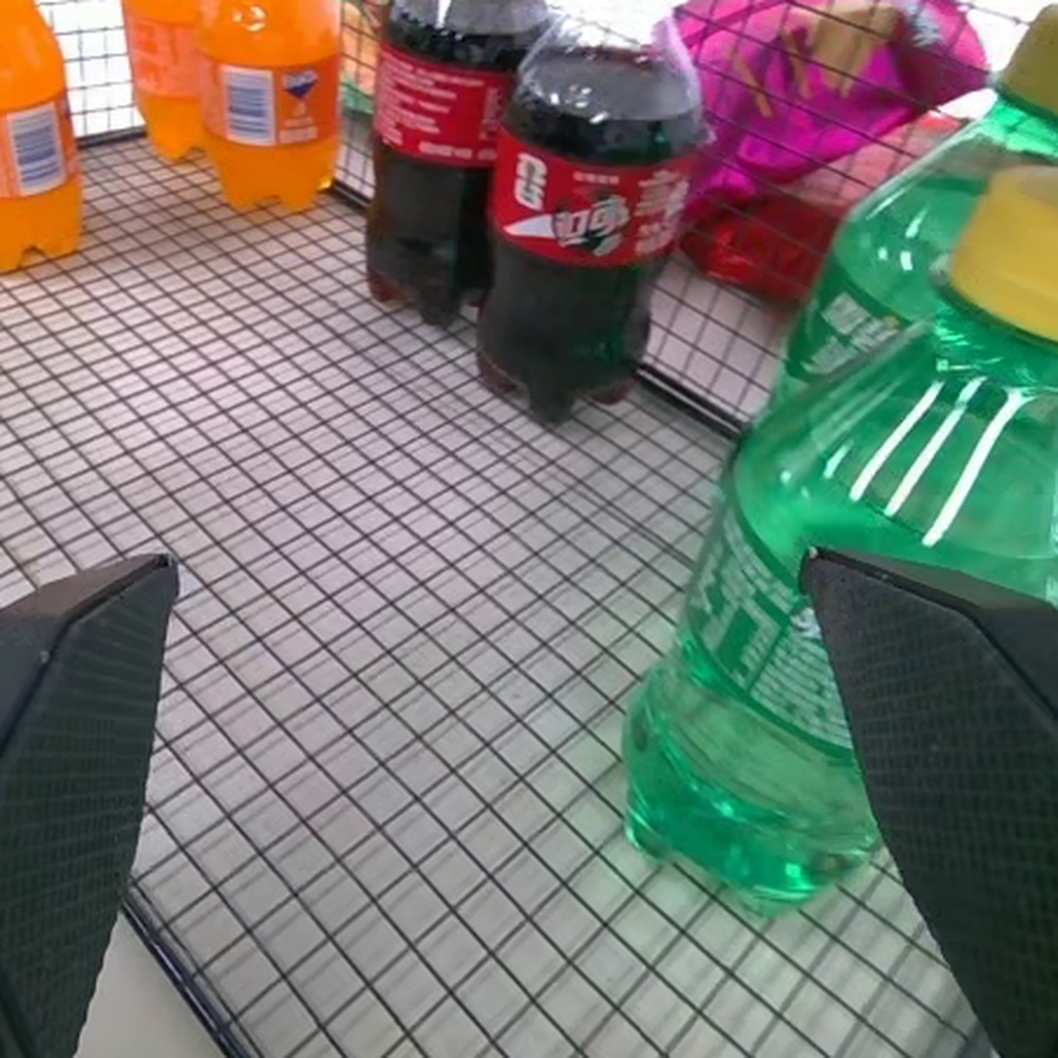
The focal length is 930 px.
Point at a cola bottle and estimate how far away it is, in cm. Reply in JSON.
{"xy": [606, 127], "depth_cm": 26.6}
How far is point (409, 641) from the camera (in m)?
0.27
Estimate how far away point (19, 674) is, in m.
0.07
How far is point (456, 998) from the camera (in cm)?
19.8
